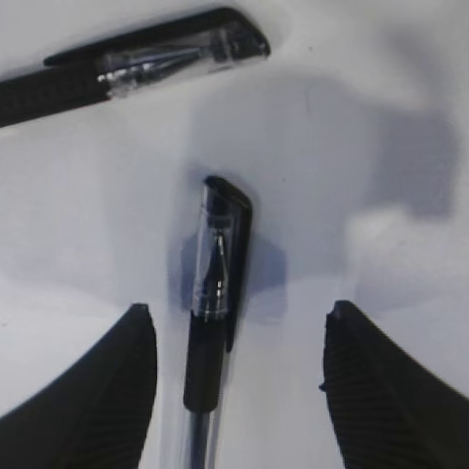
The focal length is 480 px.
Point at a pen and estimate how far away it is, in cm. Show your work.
Pixel: (216, 39)
Edge pixels: (85, 46), (100, 102)
Size in the image = √((100 - 85)² + (102 - 46)²) = 58 px
True size ≈ 1.3 cm
Distance from the camera = focal length × true size / size in the image = 480 × 1.3 / 58 = 10.8 cm
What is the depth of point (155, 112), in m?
0.119
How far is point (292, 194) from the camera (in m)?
0.124
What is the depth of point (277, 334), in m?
0.138
